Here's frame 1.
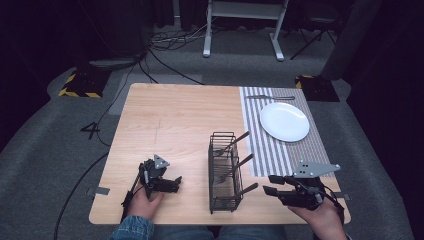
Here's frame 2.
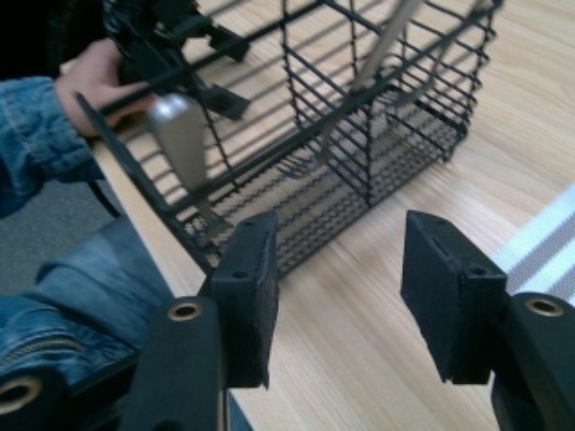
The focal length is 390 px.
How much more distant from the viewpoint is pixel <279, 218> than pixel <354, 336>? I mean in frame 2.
about 5.9 centimeters

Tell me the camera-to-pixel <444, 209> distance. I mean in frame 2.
about 27.3 centimeters

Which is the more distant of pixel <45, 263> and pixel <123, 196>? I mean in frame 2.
pixel <45, 263>

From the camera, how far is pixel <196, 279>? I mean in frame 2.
about 28.0 centimeters

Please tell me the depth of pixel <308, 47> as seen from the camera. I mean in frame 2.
about 41.7 centimeters

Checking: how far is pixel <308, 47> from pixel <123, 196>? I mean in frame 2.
about 24.3 centimeters

